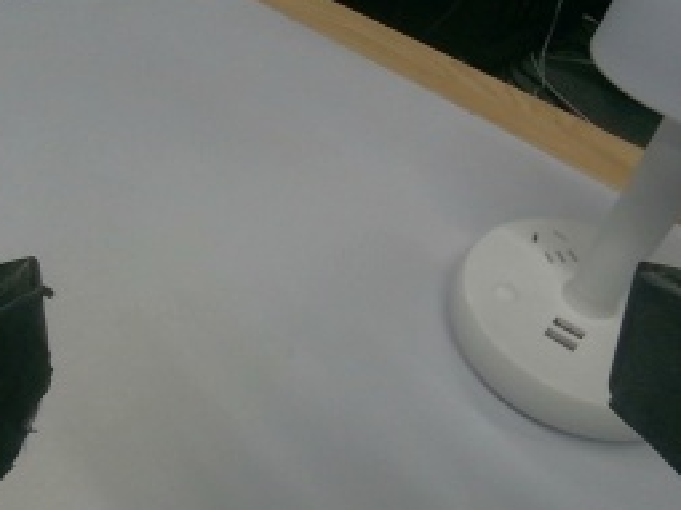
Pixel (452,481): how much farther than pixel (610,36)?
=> 4.4 cm
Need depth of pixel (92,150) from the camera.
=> 36.3 cm
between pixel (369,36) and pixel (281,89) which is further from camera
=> pixel (369,36)
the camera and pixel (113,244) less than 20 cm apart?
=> nope
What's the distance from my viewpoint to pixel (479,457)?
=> 25.2 cm
